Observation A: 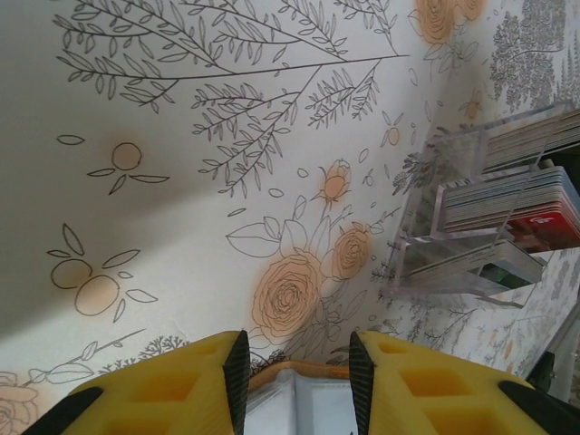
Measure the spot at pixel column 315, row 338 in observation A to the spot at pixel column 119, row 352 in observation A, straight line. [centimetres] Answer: 9.2
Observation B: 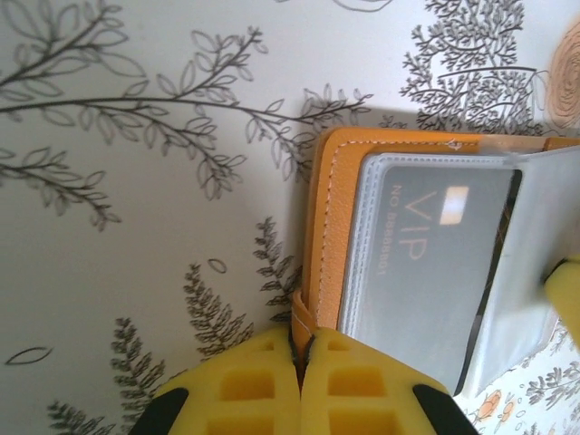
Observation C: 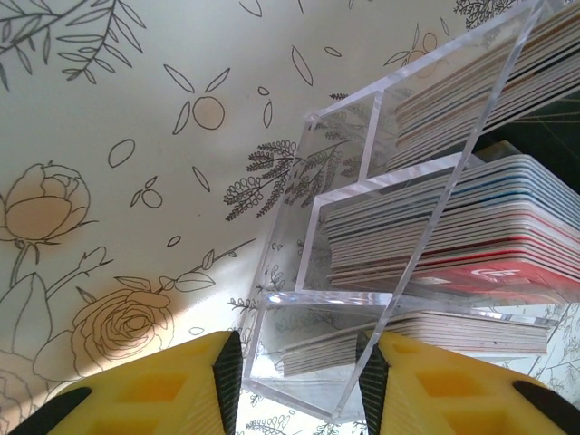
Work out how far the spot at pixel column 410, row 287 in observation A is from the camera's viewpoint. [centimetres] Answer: 21.8
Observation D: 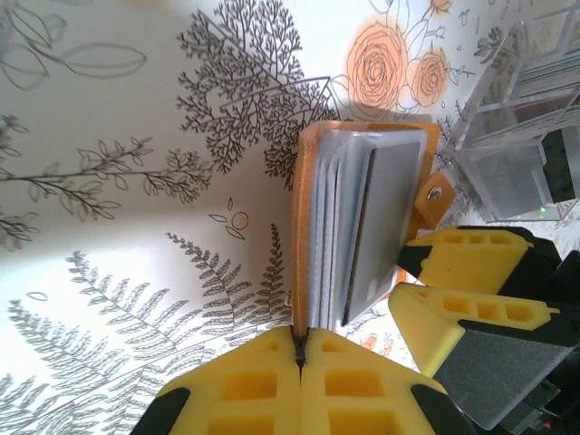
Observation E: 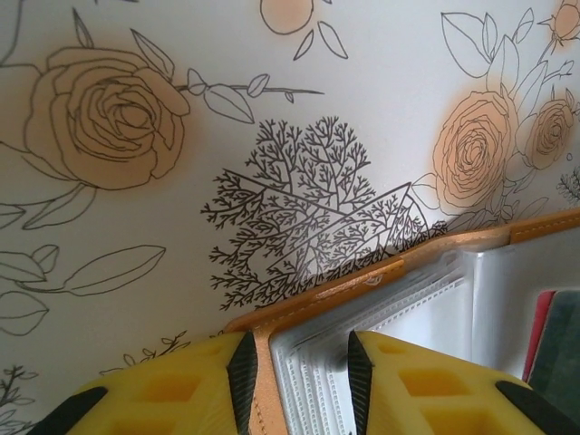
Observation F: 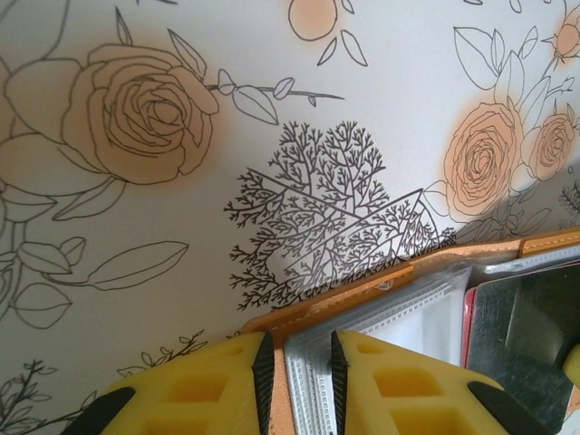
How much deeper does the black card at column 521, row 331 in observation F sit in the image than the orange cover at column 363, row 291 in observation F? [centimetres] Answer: 2.9
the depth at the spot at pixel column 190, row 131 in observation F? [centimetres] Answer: 7.2
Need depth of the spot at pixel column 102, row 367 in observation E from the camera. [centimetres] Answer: 8.0
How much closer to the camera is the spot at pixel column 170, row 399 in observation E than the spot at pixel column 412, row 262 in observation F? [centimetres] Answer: 4.5
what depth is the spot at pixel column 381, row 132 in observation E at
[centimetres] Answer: 9.6
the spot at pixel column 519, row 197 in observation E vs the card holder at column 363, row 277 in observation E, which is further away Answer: spot at pixel column 519, row 197 in observation E
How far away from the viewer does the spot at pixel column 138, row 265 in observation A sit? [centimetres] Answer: 11.1
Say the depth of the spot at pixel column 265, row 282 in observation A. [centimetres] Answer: 14.6
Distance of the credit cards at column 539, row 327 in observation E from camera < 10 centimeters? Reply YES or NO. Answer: NO.
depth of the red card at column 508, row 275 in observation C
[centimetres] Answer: 8.0
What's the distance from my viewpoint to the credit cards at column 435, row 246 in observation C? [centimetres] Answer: 7.6
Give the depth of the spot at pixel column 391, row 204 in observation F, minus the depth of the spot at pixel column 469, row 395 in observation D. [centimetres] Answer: -4.5
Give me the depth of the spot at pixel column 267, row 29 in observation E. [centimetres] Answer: 7.4
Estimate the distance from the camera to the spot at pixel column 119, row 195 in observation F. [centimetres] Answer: 6.9
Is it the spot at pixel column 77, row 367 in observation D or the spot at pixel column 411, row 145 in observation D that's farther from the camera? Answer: spot at pixel column 411, row 145 in observation D
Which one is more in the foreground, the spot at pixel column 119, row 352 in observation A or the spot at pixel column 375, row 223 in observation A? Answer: spot at pixel column 119, row 352 in observation A
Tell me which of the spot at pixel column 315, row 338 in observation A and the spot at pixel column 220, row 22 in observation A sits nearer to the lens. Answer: spot at pixel column 220, row 22 in observation A
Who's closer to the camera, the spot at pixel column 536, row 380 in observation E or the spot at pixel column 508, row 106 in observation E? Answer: spot at pixel column 508, row 106 in observation E
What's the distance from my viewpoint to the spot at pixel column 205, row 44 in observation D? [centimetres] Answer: 11.0
